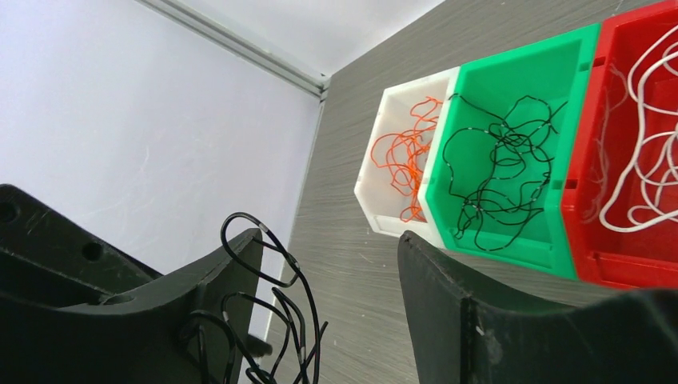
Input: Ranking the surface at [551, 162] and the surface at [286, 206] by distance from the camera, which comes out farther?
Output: the surface at [286, 206]
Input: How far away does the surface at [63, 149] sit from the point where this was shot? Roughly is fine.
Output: 586 mm
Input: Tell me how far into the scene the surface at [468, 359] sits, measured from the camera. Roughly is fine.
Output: 72 mm
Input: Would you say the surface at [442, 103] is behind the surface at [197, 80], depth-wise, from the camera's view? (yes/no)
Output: no
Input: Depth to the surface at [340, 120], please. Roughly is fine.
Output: 695 mm
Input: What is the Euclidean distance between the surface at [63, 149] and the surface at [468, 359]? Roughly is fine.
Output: 721 mm
